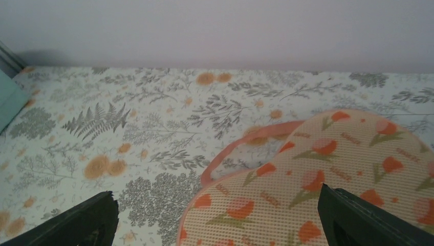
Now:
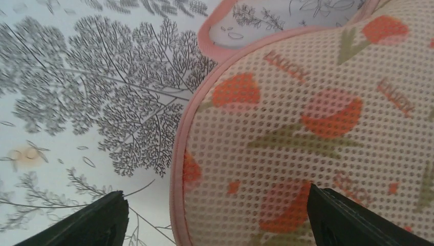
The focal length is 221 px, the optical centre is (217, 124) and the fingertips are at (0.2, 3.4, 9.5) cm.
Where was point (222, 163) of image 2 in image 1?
[195, 231]
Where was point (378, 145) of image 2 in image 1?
[263, 222]
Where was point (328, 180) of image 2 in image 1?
[239, 239]
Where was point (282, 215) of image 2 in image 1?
out of view
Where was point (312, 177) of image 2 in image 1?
[232, 237]
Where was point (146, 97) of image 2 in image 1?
[179, 207]
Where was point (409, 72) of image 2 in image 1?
[275, 187]
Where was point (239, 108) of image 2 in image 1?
[203, 208]
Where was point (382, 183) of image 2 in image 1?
[266, 241]
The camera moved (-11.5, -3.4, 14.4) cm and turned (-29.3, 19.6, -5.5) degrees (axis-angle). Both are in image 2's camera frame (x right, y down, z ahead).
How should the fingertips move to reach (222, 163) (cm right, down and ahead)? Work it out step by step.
Match in image 1: (195, 231)
Lens distortion: small
With the camera's turn undone = (195, 231) rotated by (29.3, -19.6, 5.5) degrees = (113, 108)
Disparity in x = 113 - 222 = -109 px
Pixels from centre = 113 - 217 = -104 px
Depth = (focal length * move right - pixels from centre * move ahead) / disparity = (221 * (-11.5) - (-104) * 14.4) / (-109) = (-2541.5 - (-1497.6)) / (-109) = -1043.9 / (-109) = 9.6 cm
Right of the camera = (x - centre x) * depth / focal length = (222 - 217) * 9.6 / 221 = 0.2 cm
Down from the camera = (y - centre y) * depth / focal length = (163 - 124) * 9.6 / 221 = 1.7 cm
Offset = (right, down, depth) - fingertips = (0.2, 1.7, 9.6) - (0.2, 3.4, 9.5) = (0.0, -1.7, 0.1) cm
Is that point where the fingertips would close? maybe
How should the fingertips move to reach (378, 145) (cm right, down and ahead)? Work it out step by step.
Match in image 1: (263, 222)
Lens distortion: small
With the camera's turn undone = (263, 222) rotated by (29.3, -19.6, 5.5) degrees = (181, 102)
Disparity in x = 181 - 378 = -197 px
Pixels from centre = 181 - 217 = -36 px
Depth = (focal length * move right - pixels from centre * move ahead) / disparity = (221 * (-11.5) - (-36) * 14.4) / (-197) = (-2541.5 - (-518.4)) / (-197) = -2023.1 / (-197) = 10.3 cm
Right of the camera = (x - centre x) * depth / focal length = (378 - 217) * 10.3 / 221 = 7.5 cm
Down from the camera = (y - centre y) * depth / focal length = (145 - 124) * 10.3 / 221 = 1.0 cm
Offset = (right, down, depth) - fingertips = (7.5, 1.0, 10.3) - (0.2, 3.4, 9.5) = (7.3, -2.4, 0.8) cm
Is that point where the fingertips would close? no
